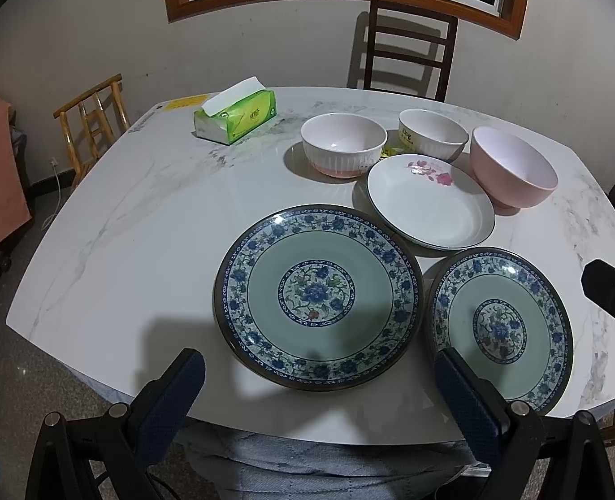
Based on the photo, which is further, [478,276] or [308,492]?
[478,276]

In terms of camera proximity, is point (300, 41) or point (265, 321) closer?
point (265, 321)

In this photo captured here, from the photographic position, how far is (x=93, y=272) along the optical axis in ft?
0.975

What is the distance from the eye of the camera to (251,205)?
1.145ft

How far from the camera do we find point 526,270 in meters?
0.251

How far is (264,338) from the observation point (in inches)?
9.16

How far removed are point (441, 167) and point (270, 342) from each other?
0.329 m

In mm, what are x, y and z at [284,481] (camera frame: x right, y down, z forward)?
(-24, 210, 186)

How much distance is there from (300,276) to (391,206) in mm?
154

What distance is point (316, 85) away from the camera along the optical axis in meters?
1.086

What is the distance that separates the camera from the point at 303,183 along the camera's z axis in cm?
37.0

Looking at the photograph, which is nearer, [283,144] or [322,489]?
[322,489]

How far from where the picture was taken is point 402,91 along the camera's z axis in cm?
105.9

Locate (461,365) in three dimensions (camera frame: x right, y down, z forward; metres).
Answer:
(0.056, 0.041, 0.082)

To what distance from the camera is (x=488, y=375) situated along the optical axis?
7.83 inches

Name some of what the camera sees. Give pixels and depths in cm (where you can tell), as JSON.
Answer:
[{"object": "large pink bowl", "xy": [514, 172]}, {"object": "white floral plate", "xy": [431, 206], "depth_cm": 33.9}, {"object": "green tissue box", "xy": [234, 116], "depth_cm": 41.9}, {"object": "marble table", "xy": [142, 217], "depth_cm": 35.1}]

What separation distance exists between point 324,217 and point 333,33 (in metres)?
1.047

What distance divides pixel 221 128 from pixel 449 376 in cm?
46.9
